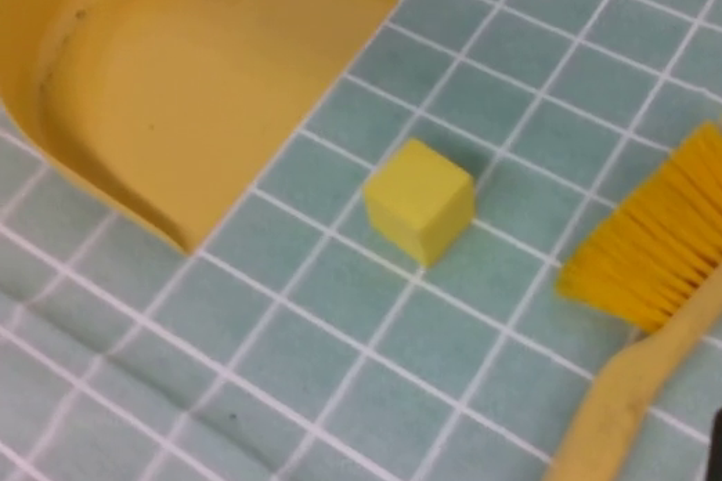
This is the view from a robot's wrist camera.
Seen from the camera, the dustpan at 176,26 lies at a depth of 0.440 m.
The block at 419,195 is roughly 0.046 m across.
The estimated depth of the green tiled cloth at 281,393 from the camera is 0.351 m.
